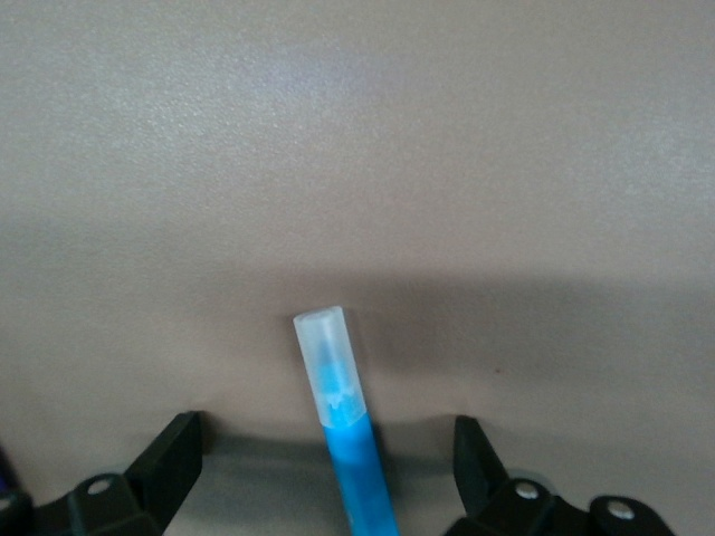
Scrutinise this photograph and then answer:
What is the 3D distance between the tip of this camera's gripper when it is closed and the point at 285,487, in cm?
2.6

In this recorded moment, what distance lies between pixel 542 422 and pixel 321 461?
76 millimetres

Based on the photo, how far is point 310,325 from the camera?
136mm

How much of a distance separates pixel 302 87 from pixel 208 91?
2.9 cm

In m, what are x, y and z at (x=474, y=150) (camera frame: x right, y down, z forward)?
(0.035, -0.037, 0.133)

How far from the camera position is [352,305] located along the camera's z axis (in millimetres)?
140

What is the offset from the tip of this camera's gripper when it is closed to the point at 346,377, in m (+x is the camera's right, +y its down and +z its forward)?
(0.007, -0.025, -0.027)

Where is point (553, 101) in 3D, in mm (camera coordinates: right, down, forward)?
(59, -52, 131)

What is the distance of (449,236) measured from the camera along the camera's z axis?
13.7cm

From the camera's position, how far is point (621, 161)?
13.3 cm

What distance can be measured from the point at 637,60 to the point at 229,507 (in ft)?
0.644

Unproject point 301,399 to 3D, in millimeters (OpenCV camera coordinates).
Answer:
(-20, 43, 144)

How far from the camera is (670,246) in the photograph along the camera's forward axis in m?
0.136

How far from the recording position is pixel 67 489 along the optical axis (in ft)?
0.489

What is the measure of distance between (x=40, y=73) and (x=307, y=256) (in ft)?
0.326

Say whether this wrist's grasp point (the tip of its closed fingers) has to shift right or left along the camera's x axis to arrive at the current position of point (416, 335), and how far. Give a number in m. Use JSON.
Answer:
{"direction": "right", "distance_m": 0.029}

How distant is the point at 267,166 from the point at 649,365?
140 millimetres

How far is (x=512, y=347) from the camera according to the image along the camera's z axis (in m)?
0.141

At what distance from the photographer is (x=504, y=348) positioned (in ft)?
0.463

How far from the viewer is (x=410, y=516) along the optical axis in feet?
0.490

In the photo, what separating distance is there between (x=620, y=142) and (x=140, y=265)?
15.6 cm

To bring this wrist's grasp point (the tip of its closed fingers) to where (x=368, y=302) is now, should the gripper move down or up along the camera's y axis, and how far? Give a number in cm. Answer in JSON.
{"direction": "up", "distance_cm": 4.9}
